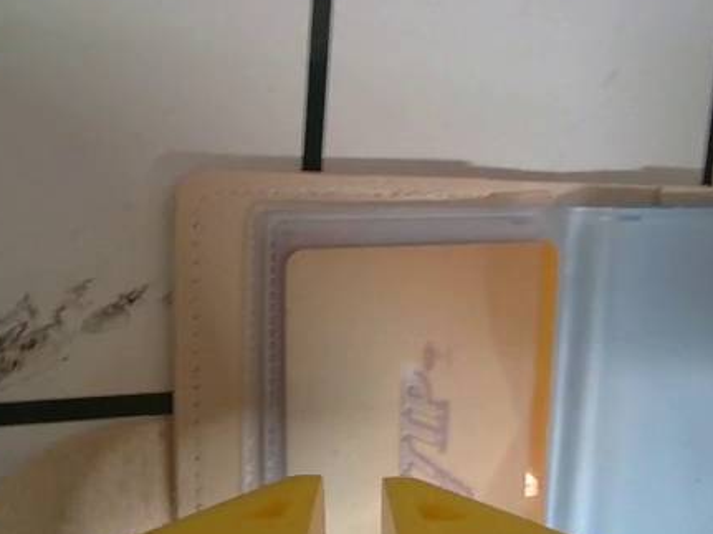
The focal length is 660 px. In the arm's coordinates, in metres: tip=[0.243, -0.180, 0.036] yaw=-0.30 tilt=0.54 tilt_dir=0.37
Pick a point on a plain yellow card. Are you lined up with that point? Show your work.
Plain yellow card: pixel (419, 346)
Where the gripper would land: (294, 445)
Error right in the picture: about 0.024 m
Error up in the picture: about 0.016 m
Picture right, in the arm's axes = (cos(yaw), sin(yaw)) = (cos(-0.30), sin(-0.30)) = (0.955, -0.296)
Picture up, in the arm's axes = (-sin(yaw), cos(yaw)) = (0.296, 0.955)
Move = error right * picture right + error up * picture up = 0.024 * (0.955, -0.296) + 0.016 * (0.296, 0.955) = (0.028, 0.008) m
Goal = tip + move = (0.243, -0.180) + (0.028, 0.008) = (0.271, -0.172) m
Distance to move = sqrt(0.028^2 + 0.008^2) = 0.029 m
Lined up (within 0.02 m)? 0.029 >= 0.02, so no
